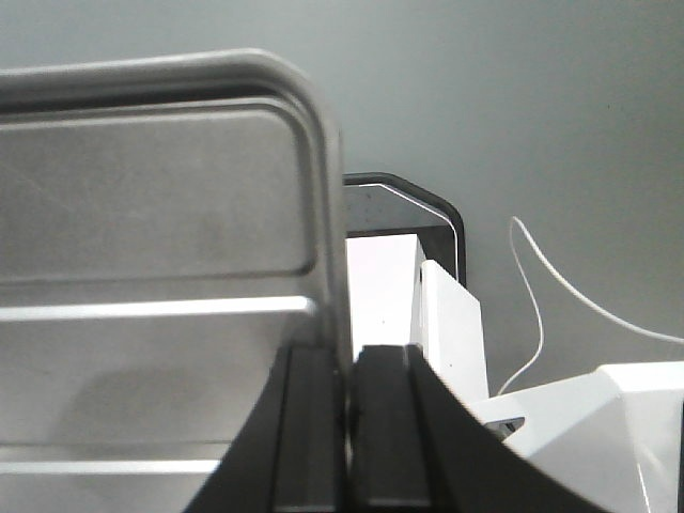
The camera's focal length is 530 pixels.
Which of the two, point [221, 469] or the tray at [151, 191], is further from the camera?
That would be the tray at [151, 191].
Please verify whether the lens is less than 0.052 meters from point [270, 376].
No
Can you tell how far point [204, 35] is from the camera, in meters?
Around 0.991 meters.
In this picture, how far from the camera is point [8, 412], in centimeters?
Close to 13.0 centimeters.
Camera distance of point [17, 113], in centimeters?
Close to 11.3 centimeters.
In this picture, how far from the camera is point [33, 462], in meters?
0.136 meters, roughly.
